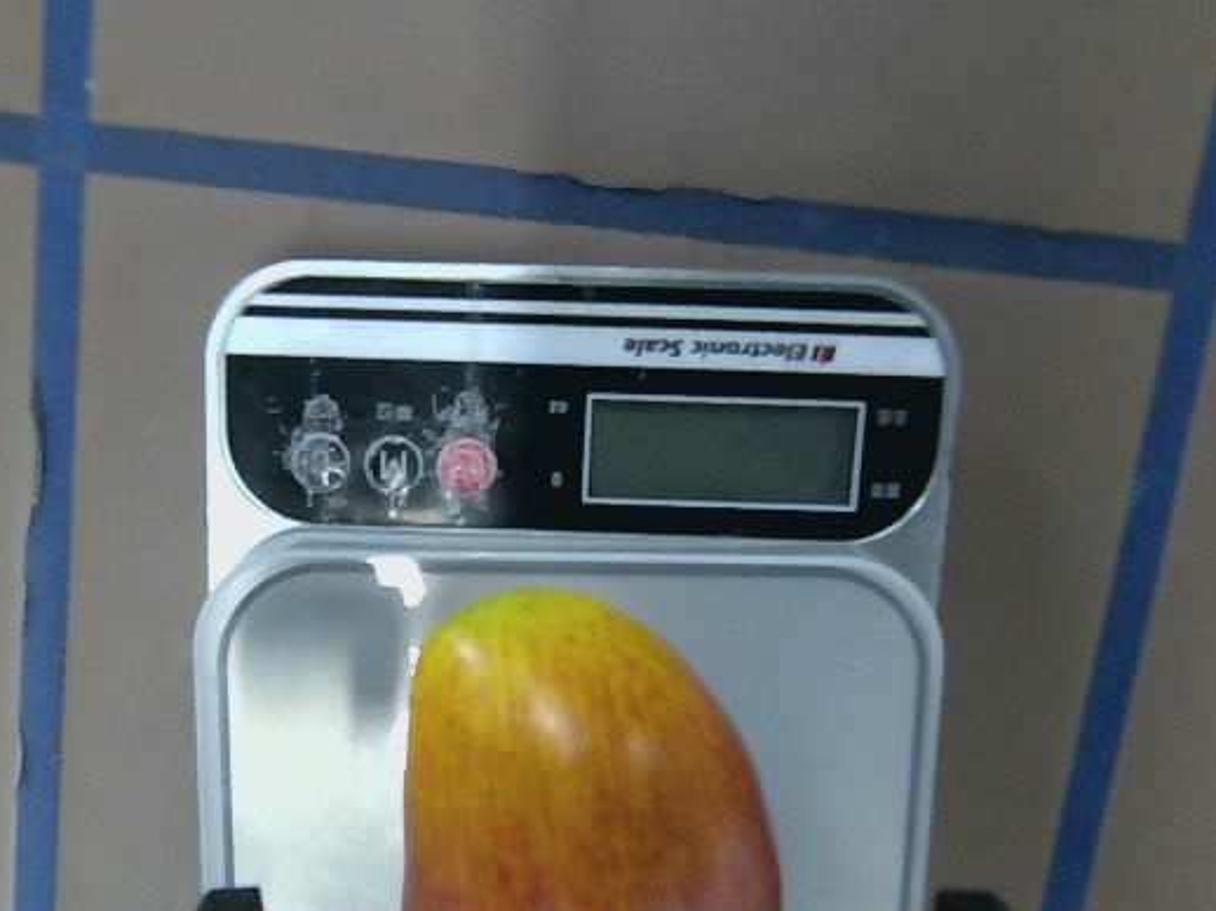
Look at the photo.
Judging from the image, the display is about 2.2in long.
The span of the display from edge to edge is 0.9in.
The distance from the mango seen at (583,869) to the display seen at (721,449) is 3.9in.
